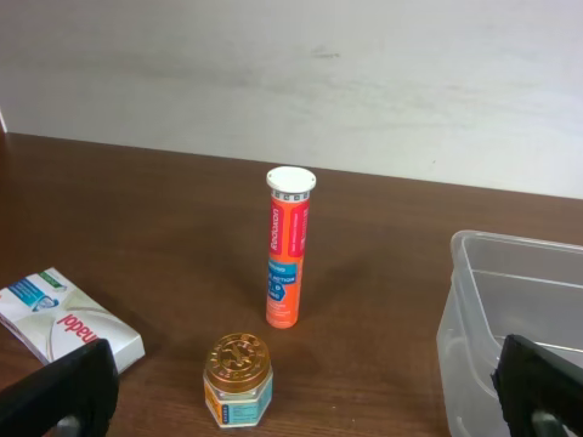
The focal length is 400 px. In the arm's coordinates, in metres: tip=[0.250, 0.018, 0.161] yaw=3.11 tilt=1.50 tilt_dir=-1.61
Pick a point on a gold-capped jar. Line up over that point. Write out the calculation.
Gold-capped jar: pixel (238, 365)
Where the gripper would land: below the picture
Offset right in the picture ≈ -0.032 m
Offset up in the picture ≈ 0.095 m
Picture right, in the arm's axes = (cos(yaw), sin(yaw)) = (cos(3.11), sin(3.11)) = (-1.000, 0.032)
Picture up, in the arm's axes = (-sin(yaw), cos(yaw)) = (-0.032, -1.000)
Move = offset right × picture right + offset up × picture up = -0.032 × (-1.000, 0.032) + 0.095 × (-0.032, -1.000) = (0.029, -0.096) m
Target = tip + move = (0.250, 0.018) + (0.029, -0.096) = (0.279, -0.078) m
Length of the move = √(0.029² + (-0.096)²) = 0.100 m
Already lined up (within 0.02 m)? 0.100 ≥ 0.02, so no
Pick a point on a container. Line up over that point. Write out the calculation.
Container: pixel (289, 180)
Where the gripper would land: below the picture
Offset right in the picture ≈ -0.012 m
Offset up in the picture ≈ 0.189 m
Picture right, in the arm's axes = (cos(yaw), sin(yaw)) = (cos(3.11), sin(3.11)) = (-1.000, 0.032)
Picture up, in the arm's axes = (-sin(yaw), cos(yaw)) = (-0.032, -1.000)
Move = offset right × picture right + offset up × picture up = -0.012 × (-1.000, 0.032) + 0.189 × (-0.032, -1.000) = (0.006, -0.189) m
Target = tip + move = (0.250, 0.018) + (0.006, -0.189) = (0.256, -0.171) m
Length of the move = √(0.006² + (-0.189)²) = 0.189 m
Already lined up (within 0.02 m)? 0.189 ≥ 0.02, so no
